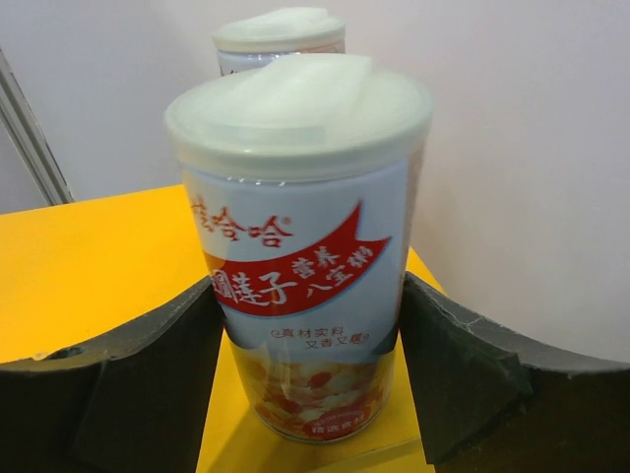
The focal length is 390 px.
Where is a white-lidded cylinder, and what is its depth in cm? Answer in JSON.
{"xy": [248, 43], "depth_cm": 17.0}
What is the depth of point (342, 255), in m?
0.090
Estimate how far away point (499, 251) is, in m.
0.356
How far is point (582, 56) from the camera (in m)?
0.251
